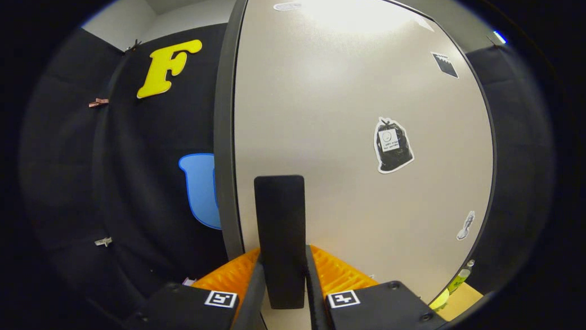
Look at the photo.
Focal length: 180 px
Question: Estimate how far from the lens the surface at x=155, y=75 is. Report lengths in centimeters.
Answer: About 55.6 centimeters

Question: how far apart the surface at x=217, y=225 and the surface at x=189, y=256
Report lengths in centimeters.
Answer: About 22.2 centimeters

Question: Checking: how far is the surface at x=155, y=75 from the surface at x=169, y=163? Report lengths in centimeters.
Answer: About 48.3 centimeters

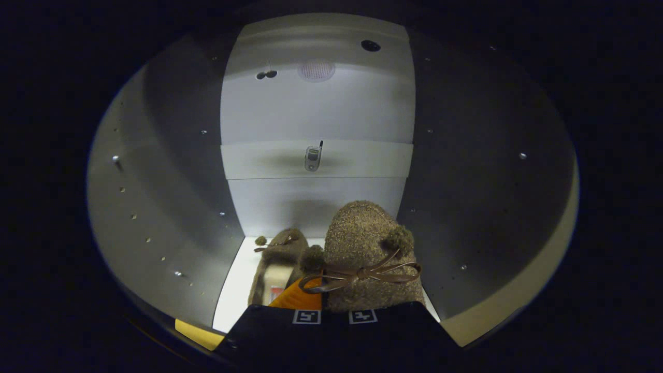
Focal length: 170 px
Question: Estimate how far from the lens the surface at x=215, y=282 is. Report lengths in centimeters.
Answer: About 18.6 centimeters

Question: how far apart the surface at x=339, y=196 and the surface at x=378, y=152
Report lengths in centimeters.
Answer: About 12.1 centimeters

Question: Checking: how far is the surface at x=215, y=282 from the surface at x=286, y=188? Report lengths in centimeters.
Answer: About 23.4 centimeters

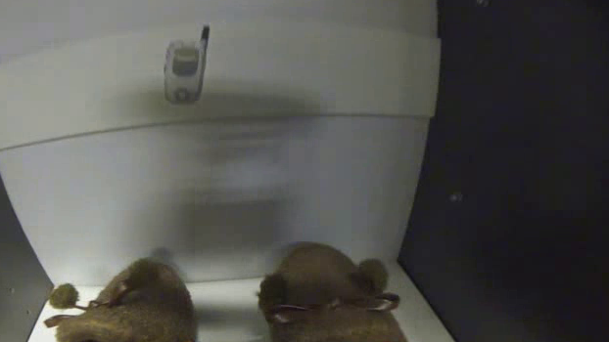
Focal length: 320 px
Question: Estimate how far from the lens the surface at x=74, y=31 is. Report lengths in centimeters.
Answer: About 15.6 centimeters

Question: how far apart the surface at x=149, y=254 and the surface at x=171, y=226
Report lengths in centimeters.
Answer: About 3.8 centimeters

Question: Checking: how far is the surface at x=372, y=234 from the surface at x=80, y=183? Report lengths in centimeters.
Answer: About 25.5 centimeters

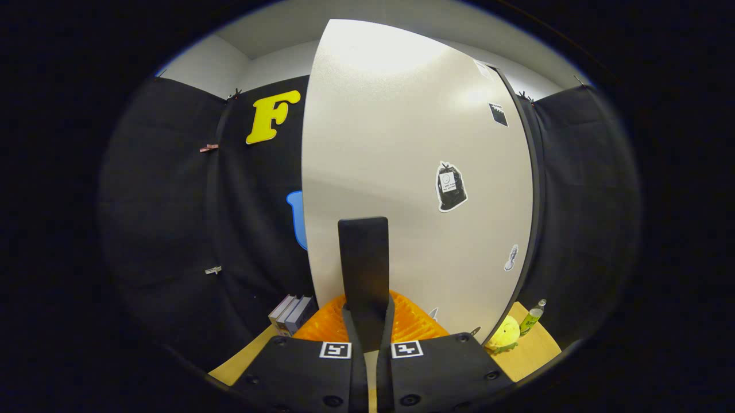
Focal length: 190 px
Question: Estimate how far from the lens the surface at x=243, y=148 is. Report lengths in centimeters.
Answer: About 72.0 centimeters

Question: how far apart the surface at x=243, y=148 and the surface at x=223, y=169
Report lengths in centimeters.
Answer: About 15.9 centimeters

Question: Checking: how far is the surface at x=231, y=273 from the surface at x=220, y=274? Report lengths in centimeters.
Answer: About 8.2 centimeters

